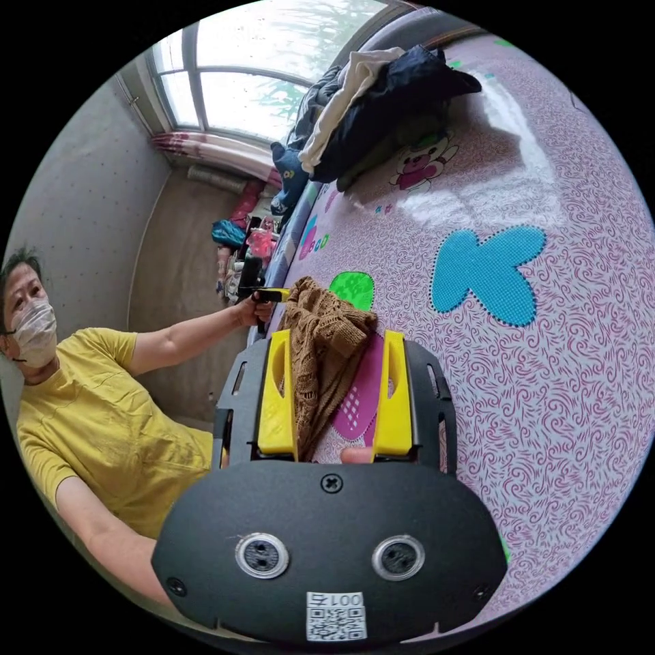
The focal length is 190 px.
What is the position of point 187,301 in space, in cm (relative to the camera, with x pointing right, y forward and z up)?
(-254.3, 284.4, 54.1)

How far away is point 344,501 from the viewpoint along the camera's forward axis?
1.56 inches

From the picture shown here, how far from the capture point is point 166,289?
103.54 inches

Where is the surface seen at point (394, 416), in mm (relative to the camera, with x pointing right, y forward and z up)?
(26, 69, -33)

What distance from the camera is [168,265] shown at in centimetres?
254.3

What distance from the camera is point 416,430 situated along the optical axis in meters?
0.06

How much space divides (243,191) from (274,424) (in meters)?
3.69

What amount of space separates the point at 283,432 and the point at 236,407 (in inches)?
0.92

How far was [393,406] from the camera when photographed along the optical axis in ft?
0.24

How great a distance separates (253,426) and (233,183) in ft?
12.41

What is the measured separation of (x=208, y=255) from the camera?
2.78 meters

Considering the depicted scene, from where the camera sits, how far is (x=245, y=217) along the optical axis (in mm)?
2528

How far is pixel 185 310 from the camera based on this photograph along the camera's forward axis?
2.87 metres

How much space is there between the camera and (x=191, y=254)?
2660 millimetres

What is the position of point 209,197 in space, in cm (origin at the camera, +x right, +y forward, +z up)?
(-212.5, 247.2, 236.3)
